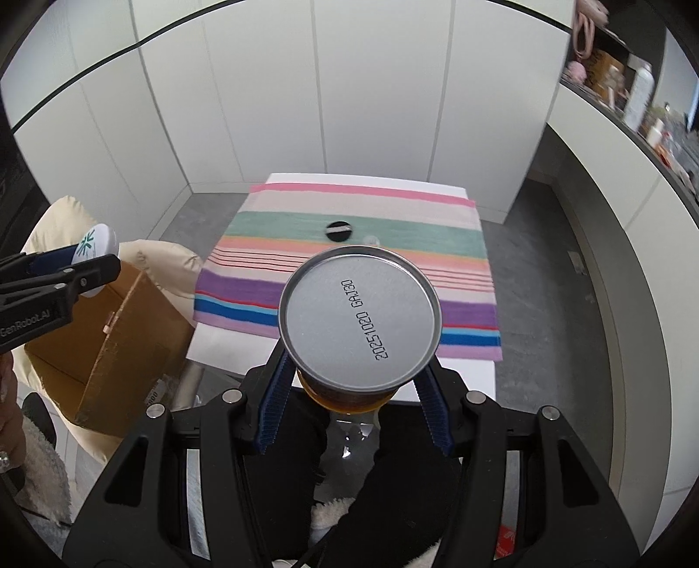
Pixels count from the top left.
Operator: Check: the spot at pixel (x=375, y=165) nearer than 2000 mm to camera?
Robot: Yes
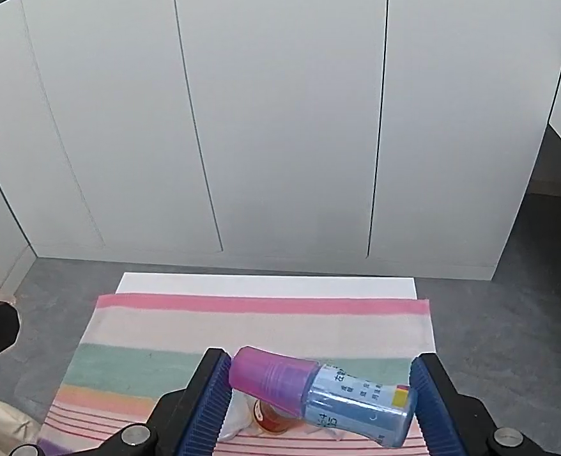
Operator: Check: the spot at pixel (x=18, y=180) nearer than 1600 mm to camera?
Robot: Yes
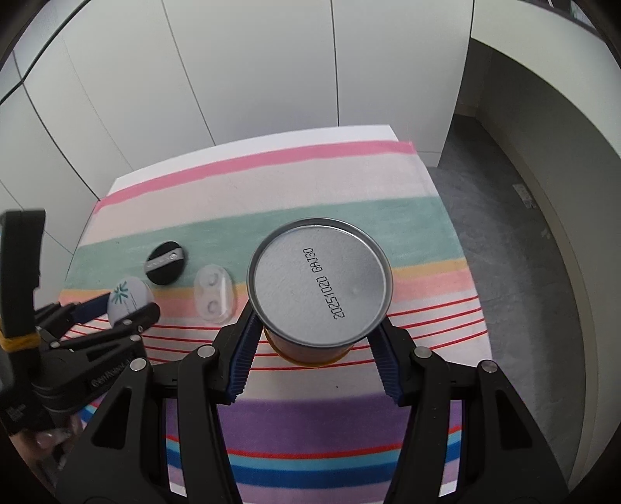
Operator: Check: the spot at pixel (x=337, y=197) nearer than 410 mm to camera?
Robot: Yes
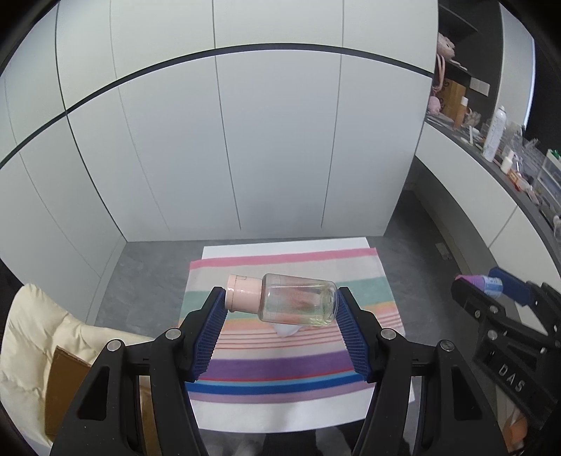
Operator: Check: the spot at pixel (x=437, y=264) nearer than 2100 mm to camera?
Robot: Yes
